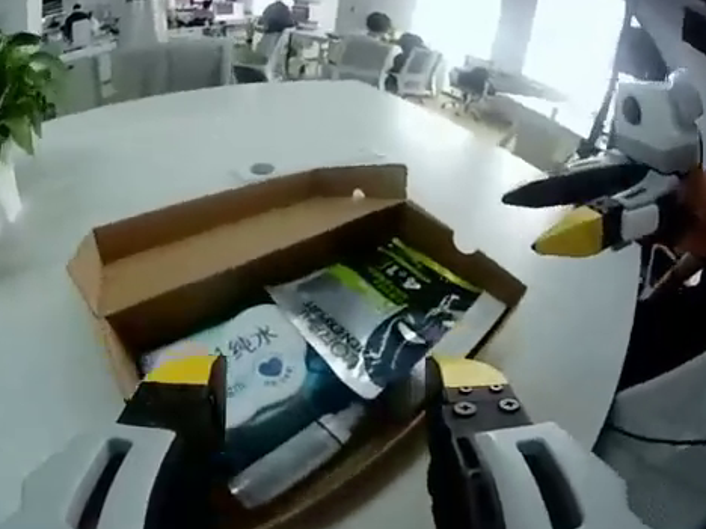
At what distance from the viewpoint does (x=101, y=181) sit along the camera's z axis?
0.383 meters

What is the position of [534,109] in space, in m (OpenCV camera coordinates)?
(1.333, -1.035, 1.812)

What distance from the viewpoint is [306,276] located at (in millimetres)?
262

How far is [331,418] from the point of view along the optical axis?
20.8cm

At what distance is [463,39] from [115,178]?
17.326 feet

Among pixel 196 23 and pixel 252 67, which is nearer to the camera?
pixel 252 67

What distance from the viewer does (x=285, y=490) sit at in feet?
0.544

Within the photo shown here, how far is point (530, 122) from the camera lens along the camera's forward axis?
73.82 inches

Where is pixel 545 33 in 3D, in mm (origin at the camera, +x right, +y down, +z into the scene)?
(2906, -3094, 3044)

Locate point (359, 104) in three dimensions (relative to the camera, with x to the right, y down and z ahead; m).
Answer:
(0.028, -0.469, 0.864)

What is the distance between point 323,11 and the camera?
475.6 centimetres

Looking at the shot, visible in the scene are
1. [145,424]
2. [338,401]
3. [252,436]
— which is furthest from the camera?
[338,401]

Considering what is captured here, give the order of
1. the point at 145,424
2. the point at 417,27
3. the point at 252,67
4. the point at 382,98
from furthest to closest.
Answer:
the point at 417,27 → the point at 252,67 → the point at 382,98 → the point at 145,424

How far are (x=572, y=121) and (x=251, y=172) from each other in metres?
2.552

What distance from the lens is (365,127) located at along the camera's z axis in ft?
2.340

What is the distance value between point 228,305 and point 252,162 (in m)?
0.349

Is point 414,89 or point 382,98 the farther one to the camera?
point 414,89

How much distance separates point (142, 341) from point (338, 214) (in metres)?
0.206

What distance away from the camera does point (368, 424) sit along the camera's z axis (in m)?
0.217

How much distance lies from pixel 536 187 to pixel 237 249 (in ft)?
0.828

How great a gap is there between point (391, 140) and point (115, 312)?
64.8 centimetres

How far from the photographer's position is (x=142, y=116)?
588mm

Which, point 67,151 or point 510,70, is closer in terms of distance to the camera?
point 67,151
